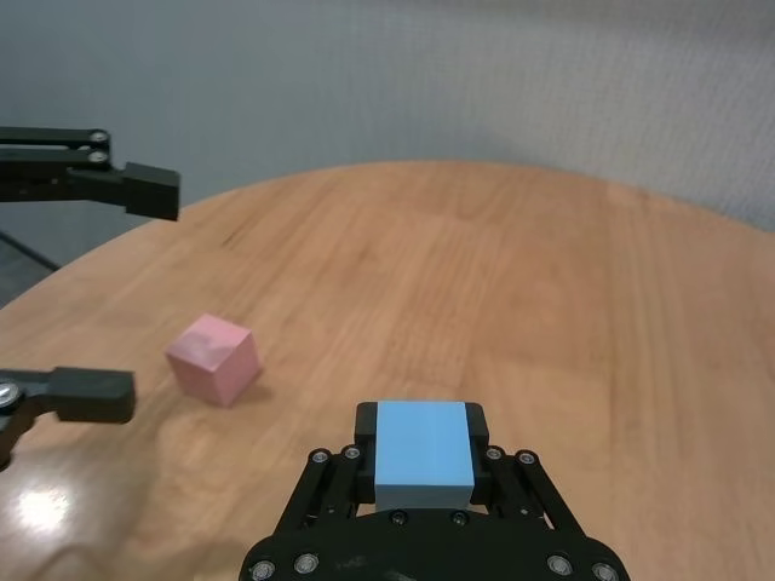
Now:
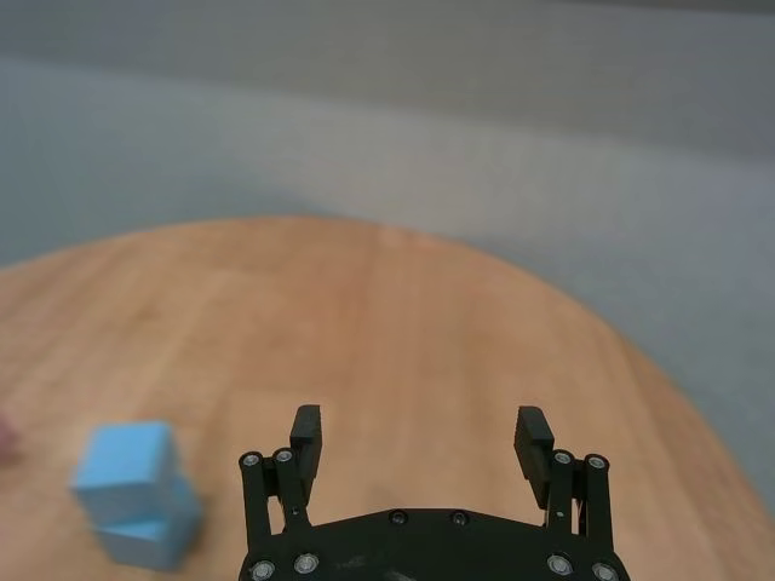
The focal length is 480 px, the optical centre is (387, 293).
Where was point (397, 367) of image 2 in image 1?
[667, 351]
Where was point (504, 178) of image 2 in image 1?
out of view
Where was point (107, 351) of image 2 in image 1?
[333, 291]
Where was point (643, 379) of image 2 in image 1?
out of view
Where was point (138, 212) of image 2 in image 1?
[321, 149]
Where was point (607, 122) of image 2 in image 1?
out of view
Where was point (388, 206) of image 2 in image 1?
[619, 158]
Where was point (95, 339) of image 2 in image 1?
[318, 276]
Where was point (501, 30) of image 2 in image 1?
out of view
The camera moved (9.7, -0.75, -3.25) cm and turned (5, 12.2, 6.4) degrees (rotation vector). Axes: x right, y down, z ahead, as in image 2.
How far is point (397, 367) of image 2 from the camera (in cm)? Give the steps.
In image 1: (667, 351)
Lens distortion: small
Without the rotation = (667, 351) rotated by (-5, -12.2, -6.4) degrees = (552, 363)
Disparity in x = 552 − 397 = 155 px
Pixels from centre = 552 − 387 = 165 px
Depth = (focal length × move right − pixels from centre × move ahead) ÷ disparity = (480 × 9.7 − 165 × (-3.25)) ÷ 155 = (4656 − (-536.25)) ÷ 155 = 5192.25 ÷ 155 = 33.5 cm
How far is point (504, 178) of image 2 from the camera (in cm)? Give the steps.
In image 1: out of view, so can't triangulate
Estimated depth ≈ 42.9 cm
